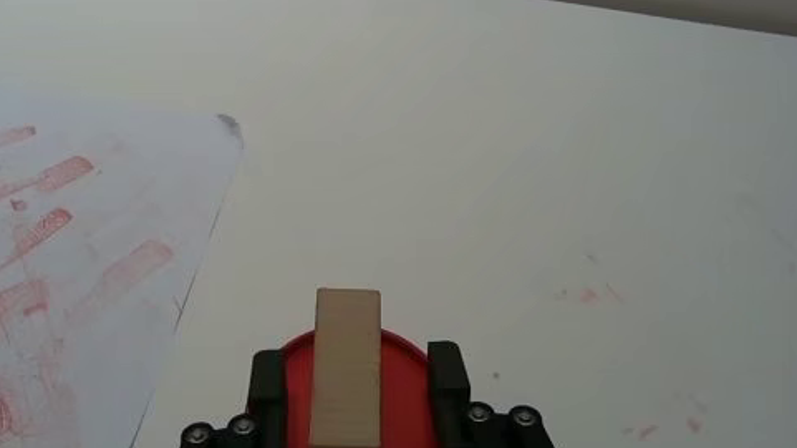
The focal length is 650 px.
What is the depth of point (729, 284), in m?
0.242
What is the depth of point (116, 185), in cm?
25.0
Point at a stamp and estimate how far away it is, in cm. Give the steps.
Position in the image: (345, 382)
Edge pixels: (313, 386), (380, 386)
Span in pixels = 380 - 313 = 67 px
Actual span ≈ 1.6 cm
Depth = focal length * actual span / span in pixels = 650 * 1.6 / 67 = 15.5 cm
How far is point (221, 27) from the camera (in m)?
0.314
